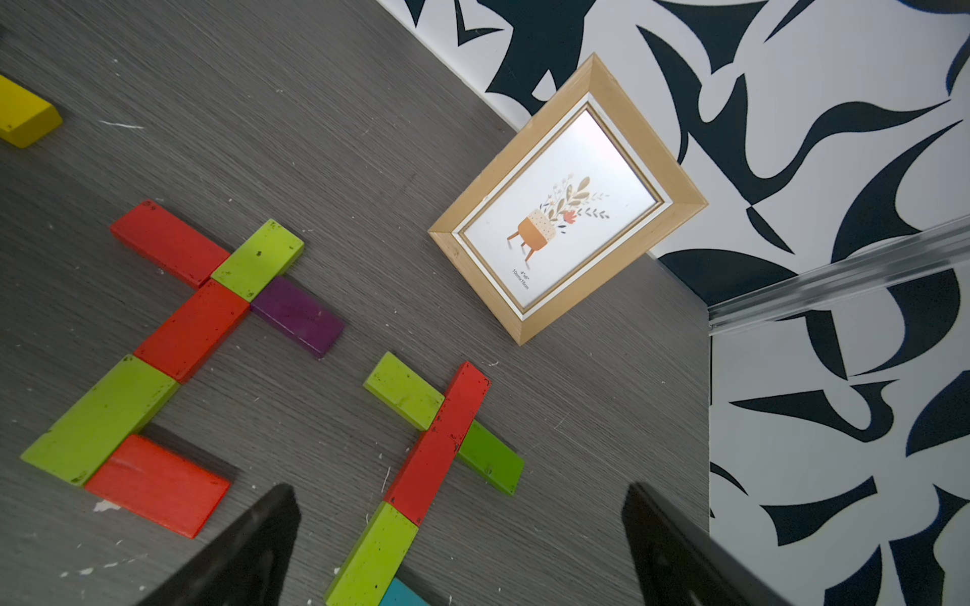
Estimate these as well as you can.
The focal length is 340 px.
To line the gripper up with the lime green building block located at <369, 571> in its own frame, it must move 149 mm down.
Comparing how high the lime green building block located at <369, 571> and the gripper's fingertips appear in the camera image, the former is lower.
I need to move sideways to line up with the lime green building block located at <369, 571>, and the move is 63 mm left.
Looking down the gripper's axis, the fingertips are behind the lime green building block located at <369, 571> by 60 mm.
